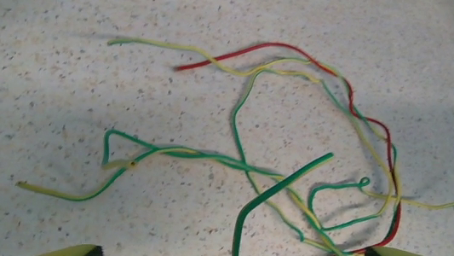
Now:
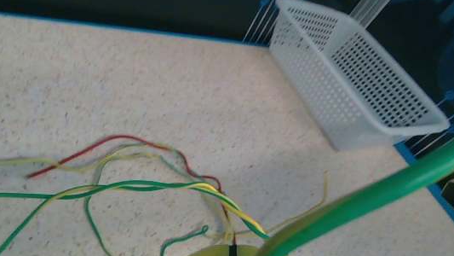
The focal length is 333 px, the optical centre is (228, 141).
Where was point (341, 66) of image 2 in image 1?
out of view
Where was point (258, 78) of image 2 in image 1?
[436, 14]
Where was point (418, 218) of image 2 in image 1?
out of view
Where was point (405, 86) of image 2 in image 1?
out of view
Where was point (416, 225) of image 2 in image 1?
out of view
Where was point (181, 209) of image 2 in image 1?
[335, 150]
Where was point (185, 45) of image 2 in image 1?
out of view
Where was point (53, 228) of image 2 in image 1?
[196, 135]
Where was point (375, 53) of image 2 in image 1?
out of view
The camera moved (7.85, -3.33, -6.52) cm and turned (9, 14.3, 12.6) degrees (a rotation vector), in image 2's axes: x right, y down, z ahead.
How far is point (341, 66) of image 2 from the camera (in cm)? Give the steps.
Same point in image 1: out of view, so can't triangulate
Estimated depth ≈ 78.5 cm
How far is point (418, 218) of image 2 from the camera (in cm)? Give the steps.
Same point in image 1: out of view, so can't triangulate
Estimated depth ≈ 57.1 cm
